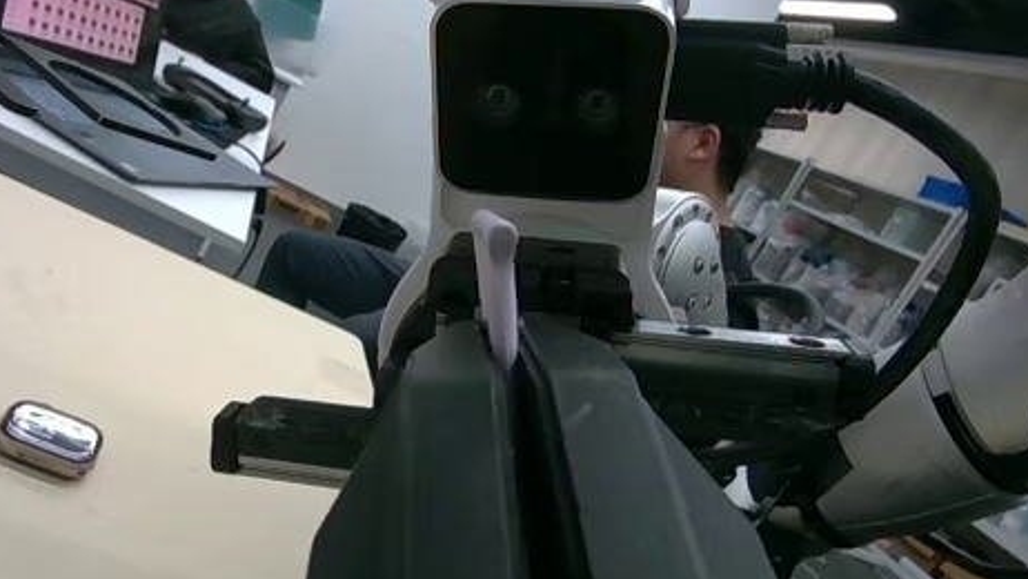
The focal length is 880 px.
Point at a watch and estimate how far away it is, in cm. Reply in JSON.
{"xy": [50, 437], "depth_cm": 35.7}
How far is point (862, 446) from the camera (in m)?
0.307
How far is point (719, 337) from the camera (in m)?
0.153
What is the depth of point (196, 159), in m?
1.063
